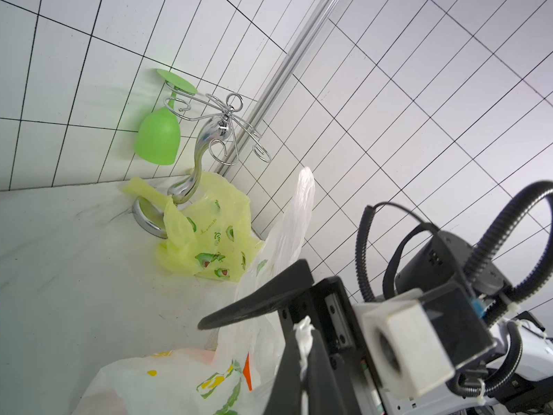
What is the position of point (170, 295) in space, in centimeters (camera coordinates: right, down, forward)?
(-21.2, 16.9, 50.0)

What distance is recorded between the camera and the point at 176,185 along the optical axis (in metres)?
0.576

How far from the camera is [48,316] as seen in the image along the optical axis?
0.377m

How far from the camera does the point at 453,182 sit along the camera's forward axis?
542mm

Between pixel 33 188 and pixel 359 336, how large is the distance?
2.077 ft

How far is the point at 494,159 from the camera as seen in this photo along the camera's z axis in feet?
1.620

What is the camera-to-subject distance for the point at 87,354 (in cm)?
37.4

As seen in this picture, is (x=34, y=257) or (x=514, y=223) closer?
(x=514, y=223)

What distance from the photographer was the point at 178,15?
434 mm

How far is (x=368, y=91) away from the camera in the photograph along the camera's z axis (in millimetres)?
604

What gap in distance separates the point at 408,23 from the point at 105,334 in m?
0.860

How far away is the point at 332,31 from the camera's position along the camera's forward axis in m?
0.624

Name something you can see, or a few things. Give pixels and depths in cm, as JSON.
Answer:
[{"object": "yellow-green bag", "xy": [208, 244], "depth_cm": 55.1}]

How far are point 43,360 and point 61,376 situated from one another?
0.030m

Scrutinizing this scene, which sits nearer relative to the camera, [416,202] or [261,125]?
[416,202]

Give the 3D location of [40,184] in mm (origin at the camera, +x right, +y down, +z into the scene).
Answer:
(-454, -42, 504)

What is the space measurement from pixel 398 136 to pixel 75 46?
65.7 centimetres

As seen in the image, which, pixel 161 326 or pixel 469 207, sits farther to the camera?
pixel 469 207
